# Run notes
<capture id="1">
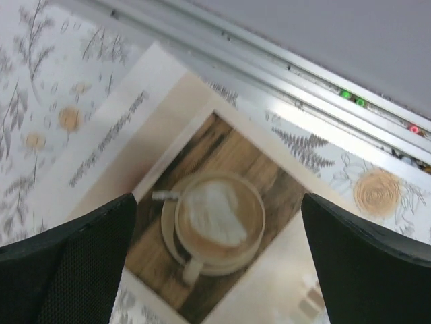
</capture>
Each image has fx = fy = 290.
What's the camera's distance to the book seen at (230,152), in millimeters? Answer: Approx. 211 millimeters.
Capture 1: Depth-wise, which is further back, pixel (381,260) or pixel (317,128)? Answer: Pixel (317,128).
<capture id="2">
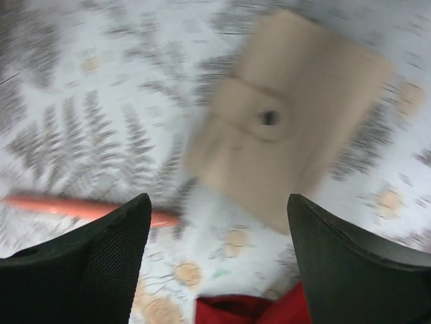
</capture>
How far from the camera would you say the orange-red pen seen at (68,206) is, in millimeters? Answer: Approx. 219 millimeters.
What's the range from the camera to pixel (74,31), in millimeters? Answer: Approx. 206 millimeters.
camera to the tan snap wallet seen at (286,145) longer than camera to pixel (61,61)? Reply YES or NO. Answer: NO.
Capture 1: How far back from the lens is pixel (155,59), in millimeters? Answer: Approx. 215 millimeters.
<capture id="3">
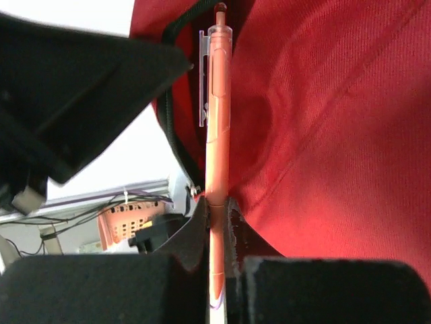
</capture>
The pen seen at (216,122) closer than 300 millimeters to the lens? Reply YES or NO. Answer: YES.
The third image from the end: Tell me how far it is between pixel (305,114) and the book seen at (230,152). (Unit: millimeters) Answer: Approx. 94 millimeters.
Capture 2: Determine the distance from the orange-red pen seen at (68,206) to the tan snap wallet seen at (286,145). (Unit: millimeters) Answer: Approx. 167 millimeters.
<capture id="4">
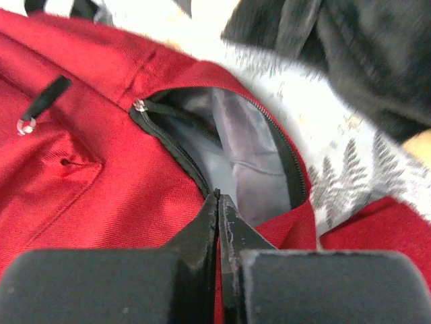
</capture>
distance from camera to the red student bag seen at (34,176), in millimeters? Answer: Approx. 202 millimeters.
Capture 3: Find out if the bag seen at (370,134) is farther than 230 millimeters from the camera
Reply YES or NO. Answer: NO.
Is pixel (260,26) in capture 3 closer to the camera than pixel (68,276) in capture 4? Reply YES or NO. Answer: NO.
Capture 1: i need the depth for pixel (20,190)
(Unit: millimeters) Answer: Approx. 262 millimeters.
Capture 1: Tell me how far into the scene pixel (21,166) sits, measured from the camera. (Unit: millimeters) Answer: Approx. 262 millimeters.
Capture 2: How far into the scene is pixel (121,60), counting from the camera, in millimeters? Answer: Approx. 198 millimeters.
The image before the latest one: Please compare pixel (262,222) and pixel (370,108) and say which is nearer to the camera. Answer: Pixel (370,108).
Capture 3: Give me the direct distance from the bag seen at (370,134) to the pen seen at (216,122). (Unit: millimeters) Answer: Approx. 69 millimeters.
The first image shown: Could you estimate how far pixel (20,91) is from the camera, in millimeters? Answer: Approx. 264 millimeters.
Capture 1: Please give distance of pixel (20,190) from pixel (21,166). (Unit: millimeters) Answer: Approx. 21 millimeters.
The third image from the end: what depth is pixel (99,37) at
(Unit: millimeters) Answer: Approx. 201 millimeters.
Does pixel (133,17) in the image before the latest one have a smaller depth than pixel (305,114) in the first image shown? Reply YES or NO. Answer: YES.
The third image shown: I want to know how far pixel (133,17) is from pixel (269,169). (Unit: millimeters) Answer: Approx. 121 millimeters.
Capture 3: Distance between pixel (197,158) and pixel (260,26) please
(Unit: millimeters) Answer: Approx. 88 millimeters.
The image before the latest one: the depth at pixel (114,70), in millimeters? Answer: Approx. 130 millimeters.
